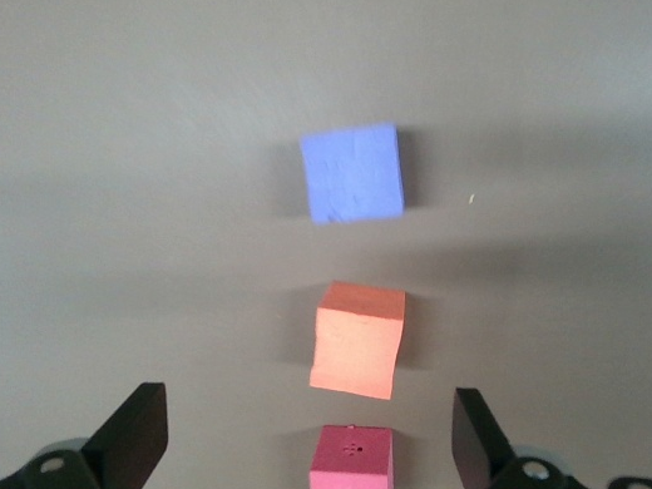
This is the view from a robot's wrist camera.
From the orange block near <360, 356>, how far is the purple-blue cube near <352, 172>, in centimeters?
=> 13.0 cm
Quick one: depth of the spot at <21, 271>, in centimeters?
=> 44.1 cm
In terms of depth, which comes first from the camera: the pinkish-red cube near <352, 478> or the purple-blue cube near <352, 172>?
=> The purple-blue cube
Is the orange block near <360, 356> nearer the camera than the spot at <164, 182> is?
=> Yes
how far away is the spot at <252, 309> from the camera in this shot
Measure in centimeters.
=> 41.3 cm
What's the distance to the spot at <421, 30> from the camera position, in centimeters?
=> 34.0 cm
